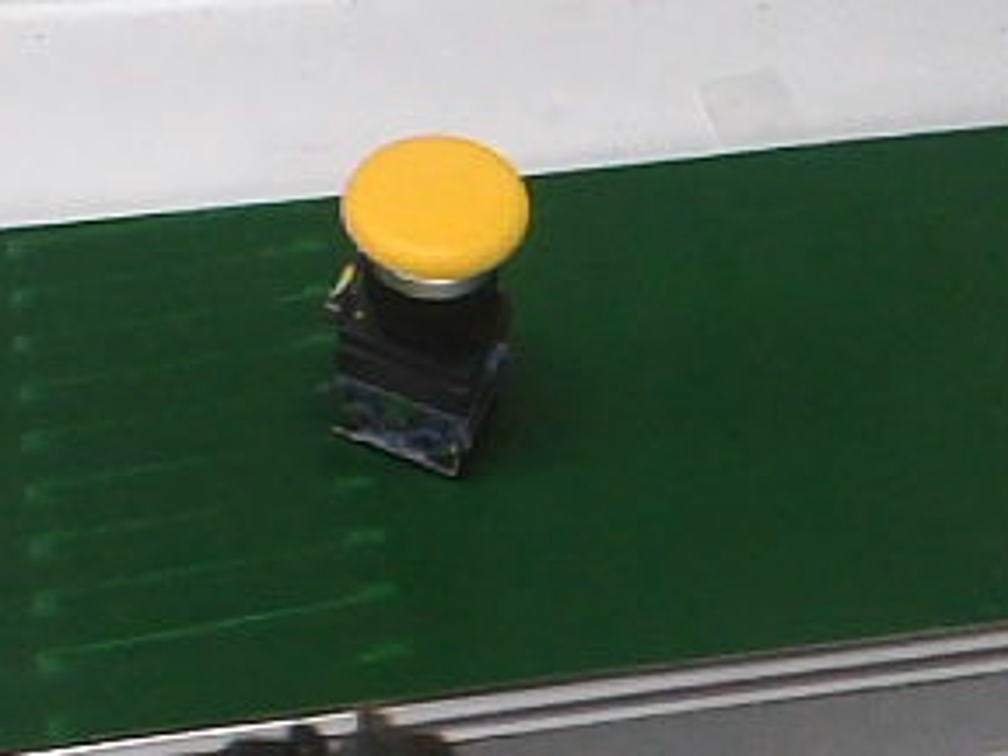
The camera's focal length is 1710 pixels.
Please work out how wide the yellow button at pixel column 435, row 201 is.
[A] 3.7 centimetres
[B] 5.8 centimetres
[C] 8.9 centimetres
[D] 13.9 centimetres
[A]
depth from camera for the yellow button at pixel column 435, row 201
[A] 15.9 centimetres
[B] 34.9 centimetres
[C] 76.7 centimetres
[B]
